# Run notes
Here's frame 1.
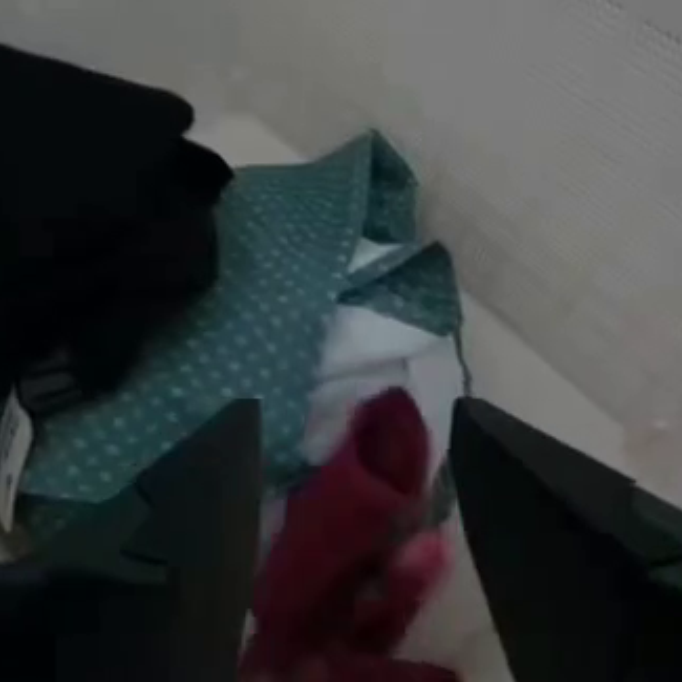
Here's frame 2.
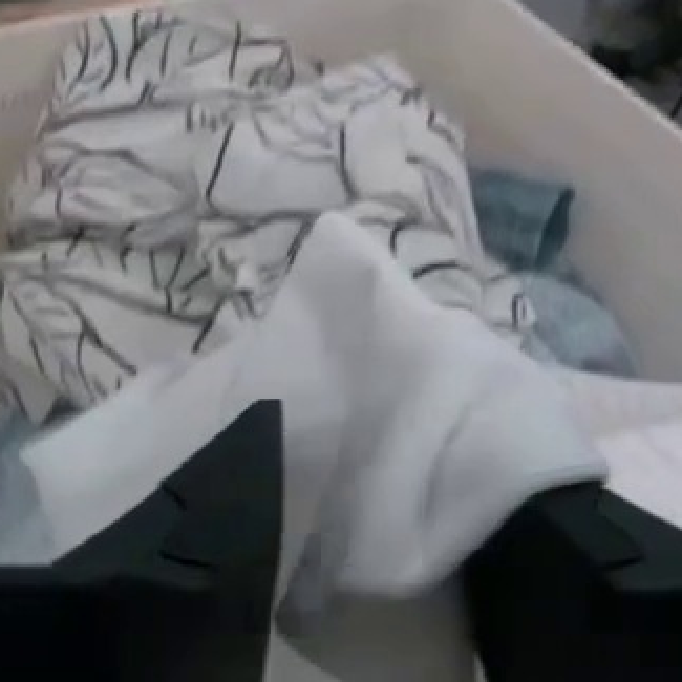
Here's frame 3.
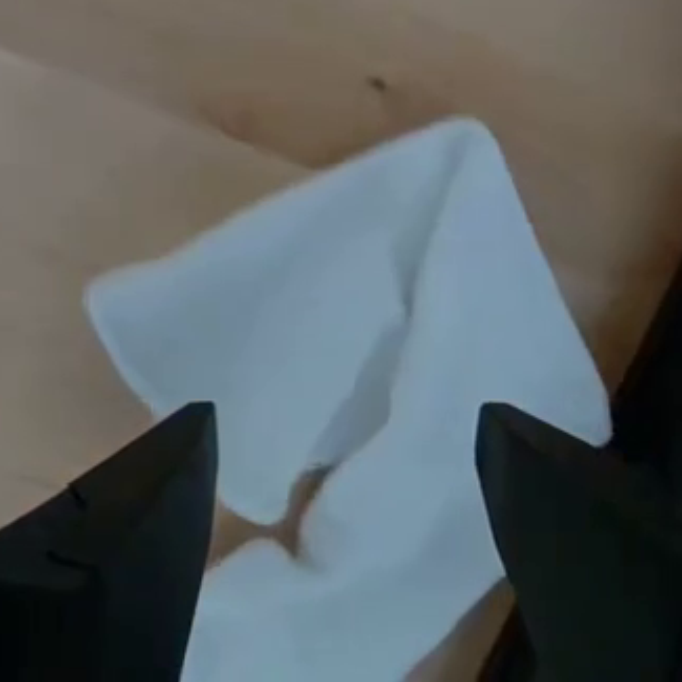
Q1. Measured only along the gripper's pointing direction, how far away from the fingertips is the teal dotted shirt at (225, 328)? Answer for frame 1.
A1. ~142 mm.

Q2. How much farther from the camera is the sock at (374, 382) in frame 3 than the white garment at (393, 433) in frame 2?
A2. 72 mm.

